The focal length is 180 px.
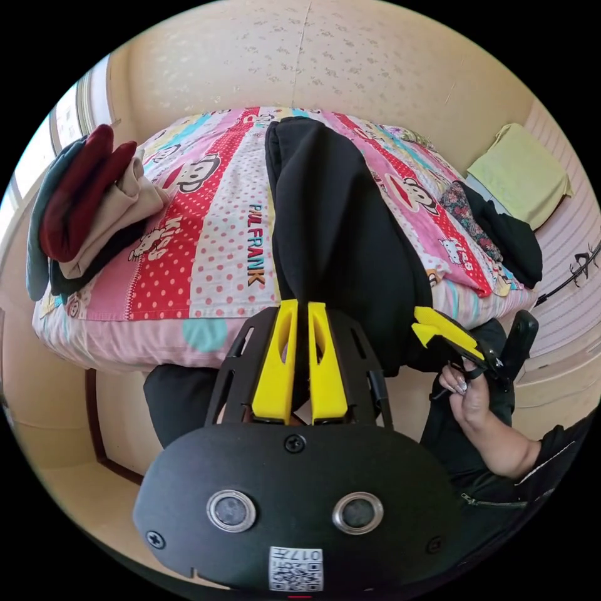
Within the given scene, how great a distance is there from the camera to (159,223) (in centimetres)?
27.8

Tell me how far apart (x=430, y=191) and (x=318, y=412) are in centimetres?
84.8

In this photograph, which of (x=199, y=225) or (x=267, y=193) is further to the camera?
(x=267, y=193)

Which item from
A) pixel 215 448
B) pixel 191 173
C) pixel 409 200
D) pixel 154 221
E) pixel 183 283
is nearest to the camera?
pixel 215 448

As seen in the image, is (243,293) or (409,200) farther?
(409,200)

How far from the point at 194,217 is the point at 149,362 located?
270mm

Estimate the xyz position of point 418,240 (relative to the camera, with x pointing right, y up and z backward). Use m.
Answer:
(0.271, 0.155, -0.343)

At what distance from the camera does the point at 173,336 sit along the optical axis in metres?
0.211

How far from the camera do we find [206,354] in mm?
223

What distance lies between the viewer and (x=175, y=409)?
177 millimetres

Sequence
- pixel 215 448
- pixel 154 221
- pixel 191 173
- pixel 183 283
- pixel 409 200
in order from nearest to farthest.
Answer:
pixel 215 448, pixel 183 283, pixel 154 221, pixel 191 173, pixel 409 200

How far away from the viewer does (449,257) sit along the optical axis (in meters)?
0.334

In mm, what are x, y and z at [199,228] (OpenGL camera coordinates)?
(-181, 137, -262)

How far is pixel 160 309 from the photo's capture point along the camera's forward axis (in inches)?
8.22

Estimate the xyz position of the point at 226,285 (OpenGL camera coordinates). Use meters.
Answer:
(-0.105, 0.030, -0.231)

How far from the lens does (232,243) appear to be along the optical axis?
0.831ft

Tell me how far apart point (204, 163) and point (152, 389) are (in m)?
0.584

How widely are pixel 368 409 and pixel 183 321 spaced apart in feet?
0.808

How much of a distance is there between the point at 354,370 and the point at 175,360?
0.864 feet

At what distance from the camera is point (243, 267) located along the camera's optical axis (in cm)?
24.2

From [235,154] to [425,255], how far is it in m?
0.582

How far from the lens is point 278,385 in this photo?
7.0cm

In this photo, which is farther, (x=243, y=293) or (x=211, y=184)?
(x=211, y=184)
